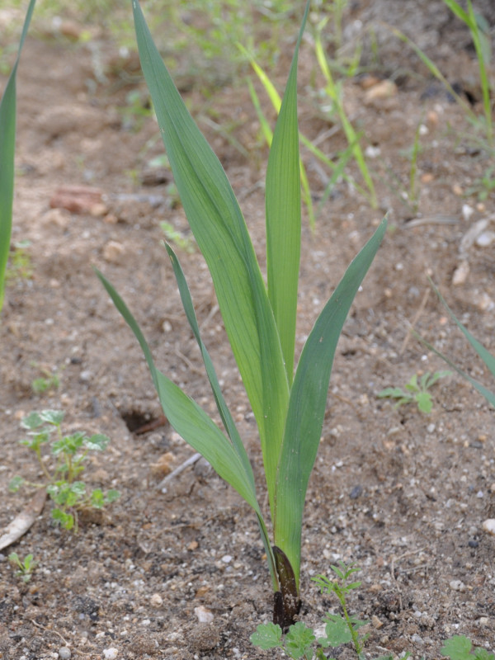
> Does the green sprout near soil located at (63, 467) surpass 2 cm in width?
yes
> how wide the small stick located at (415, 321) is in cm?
0.3 cm
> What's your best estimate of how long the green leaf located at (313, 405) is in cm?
14.9 cm
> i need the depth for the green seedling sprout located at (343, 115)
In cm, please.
58.4 cm
